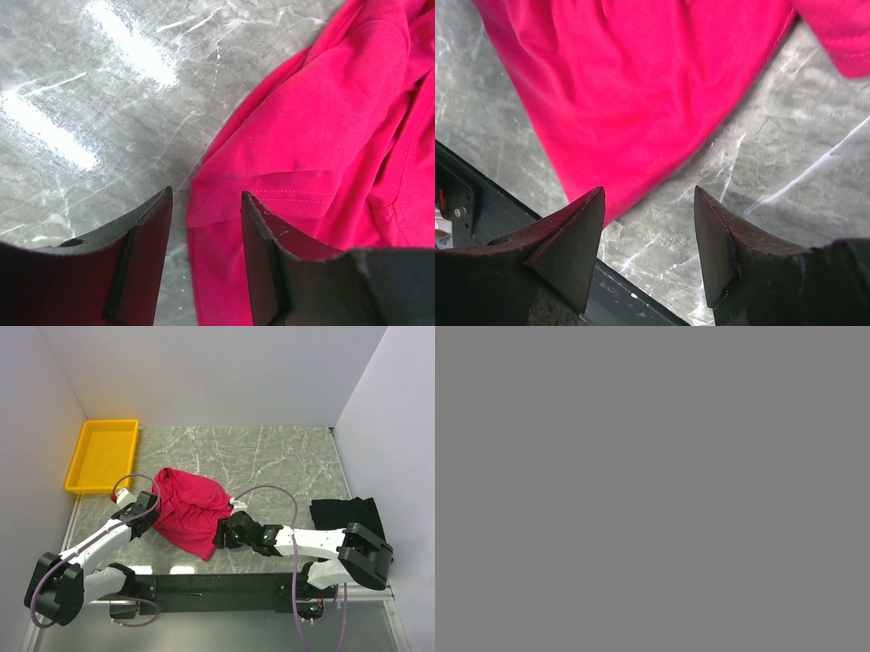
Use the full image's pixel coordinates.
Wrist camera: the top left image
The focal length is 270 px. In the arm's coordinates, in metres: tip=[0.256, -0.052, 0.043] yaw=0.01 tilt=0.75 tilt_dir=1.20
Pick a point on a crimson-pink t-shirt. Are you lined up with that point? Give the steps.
Crimson-pink t-shirt: at (326, 122)
Where the gripper would land if lowered straight down: (202, 192)
Gap right in the picture: about 0.069 m
Gap up in the picture: about 0.041 m
Picture right, in the arm's axes = (cos(yaw), sin(yaw)) = (cos(0.01), sin(0.01)) = (1.000, 0.010)
Picture up, in the arm's axes = (-sin(yaw), cos(yaw)) = (-0.010, 1.000)
Move = gap right * picture right + gap up * picture up = 0.069 * (1.000, 0.010) + 0.041 * (-0.010, 1.000) = (0.069, 0.042) m
New position = tip + move = (0.256, -0.052) + (0.069, 0.042) = (0.325, -0.010) m
Length of the move = sqrt(0.069^2 + 0.042^2) = 0.081 m
Lined up (within 0.02 m)? 0.081 >= 0.02, so no
